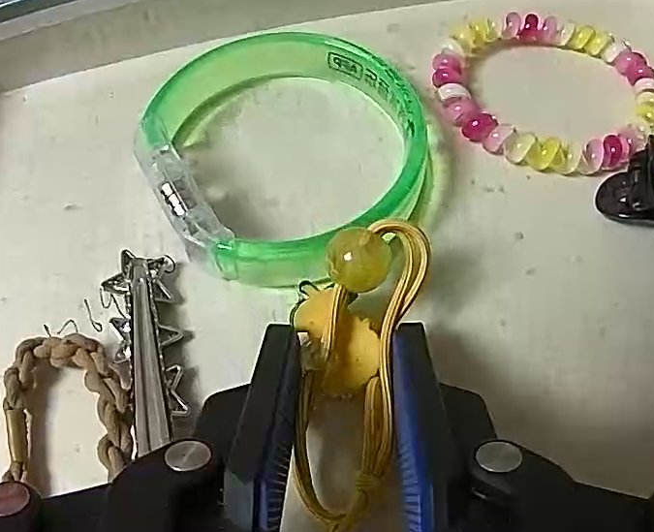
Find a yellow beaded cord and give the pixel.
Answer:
[356,302]

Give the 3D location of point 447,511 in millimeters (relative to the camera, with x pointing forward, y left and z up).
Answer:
(71, -15, -32)

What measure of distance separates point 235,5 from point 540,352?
0.448 ft

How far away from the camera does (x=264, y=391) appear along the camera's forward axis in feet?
0.302

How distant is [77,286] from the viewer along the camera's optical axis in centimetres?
14.8

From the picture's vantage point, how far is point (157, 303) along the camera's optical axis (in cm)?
14.2

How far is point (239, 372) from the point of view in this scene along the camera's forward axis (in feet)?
0.444

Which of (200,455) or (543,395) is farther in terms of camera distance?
(543,395)

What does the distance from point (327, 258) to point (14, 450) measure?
8.7 centimetres

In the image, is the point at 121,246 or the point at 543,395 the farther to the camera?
the point at 121,246

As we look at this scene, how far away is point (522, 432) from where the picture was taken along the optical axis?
0.412 feet

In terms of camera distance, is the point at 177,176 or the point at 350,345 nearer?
the point at 350,345

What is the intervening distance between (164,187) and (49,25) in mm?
77

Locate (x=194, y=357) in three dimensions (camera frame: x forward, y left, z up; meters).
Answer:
(0.137, 0.031, -0.022)

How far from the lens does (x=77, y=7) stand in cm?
16.3

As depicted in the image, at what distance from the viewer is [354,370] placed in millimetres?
118

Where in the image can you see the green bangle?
[288,167]

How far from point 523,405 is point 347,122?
0.091 meters

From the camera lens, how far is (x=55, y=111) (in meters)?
0.176
